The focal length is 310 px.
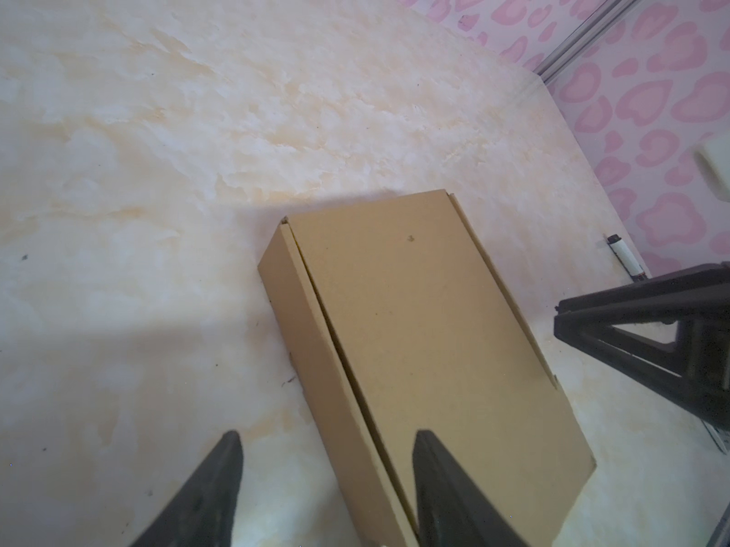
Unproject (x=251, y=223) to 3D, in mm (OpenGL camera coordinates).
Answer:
(-78, 32, -201)

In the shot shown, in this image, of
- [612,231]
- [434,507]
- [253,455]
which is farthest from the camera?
[612,231]

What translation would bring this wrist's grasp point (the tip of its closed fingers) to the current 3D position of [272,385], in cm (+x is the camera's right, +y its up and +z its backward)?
(-4.1, -0.9, -7.7)

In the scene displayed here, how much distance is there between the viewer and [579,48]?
0.692 metres

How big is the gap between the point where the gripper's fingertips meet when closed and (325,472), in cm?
9.4

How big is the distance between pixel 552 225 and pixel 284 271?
42.4 centimetres

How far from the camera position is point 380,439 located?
5.48 inches

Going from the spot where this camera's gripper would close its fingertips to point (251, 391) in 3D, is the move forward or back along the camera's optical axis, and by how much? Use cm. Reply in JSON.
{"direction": "forward", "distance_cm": 7.0}

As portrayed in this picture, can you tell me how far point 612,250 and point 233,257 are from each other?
58.8 cm

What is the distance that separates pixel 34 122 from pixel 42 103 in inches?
0.56

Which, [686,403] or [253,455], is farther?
[686,403]

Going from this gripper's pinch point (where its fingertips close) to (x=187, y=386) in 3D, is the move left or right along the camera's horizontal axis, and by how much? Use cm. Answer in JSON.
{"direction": "left", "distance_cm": 7.8}

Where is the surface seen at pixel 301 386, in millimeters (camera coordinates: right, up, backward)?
(-39, -63, -180)

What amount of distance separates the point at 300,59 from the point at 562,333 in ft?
1.022

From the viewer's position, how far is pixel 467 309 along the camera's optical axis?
208mm

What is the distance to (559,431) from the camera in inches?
8.31

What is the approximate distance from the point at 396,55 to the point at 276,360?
1.305 ft

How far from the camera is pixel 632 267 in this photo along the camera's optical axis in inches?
20.80

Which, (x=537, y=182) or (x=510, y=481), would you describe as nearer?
(x=510, y=481)

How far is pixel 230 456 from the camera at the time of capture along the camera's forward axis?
7.8 cm

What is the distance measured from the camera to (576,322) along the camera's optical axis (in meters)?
0.213

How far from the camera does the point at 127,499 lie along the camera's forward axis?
12.0cm

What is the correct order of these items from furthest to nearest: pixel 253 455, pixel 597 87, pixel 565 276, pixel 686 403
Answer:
pixel 597 87 > pixel 565 276 > pixel 686 403 > pixel 253 455

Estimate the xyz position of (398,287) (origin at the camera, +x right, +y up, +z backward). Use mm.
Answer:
(18, -8, -181)

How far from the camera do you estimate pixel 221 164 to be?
0.669 feet

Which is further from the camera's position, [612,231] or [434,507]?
[612,231]

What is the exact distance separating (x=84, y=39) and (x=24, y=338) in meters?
0.187
